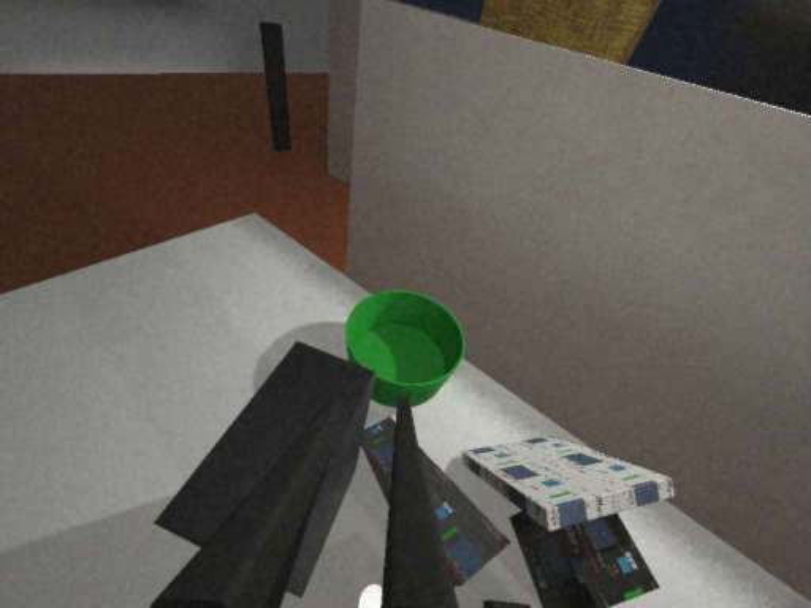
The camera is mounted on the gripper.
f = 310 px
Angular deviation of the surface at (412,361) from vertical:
90°
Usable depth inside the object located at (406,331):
2.4 in
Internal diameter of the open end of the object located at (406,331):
5.5 in
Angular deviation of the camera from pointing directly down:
46°
